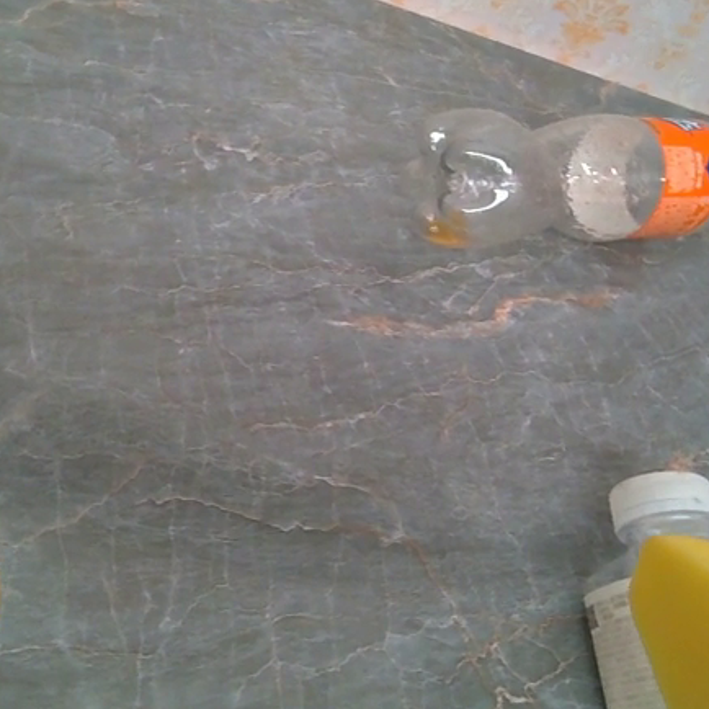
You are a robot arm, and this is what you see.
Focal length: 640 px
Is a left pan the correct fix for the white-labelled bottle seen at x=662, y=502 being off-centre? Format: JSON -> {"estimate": "no"}
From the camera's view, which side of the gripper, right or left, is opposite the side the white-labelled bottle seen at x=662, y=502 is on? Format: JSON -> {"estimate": "left"}
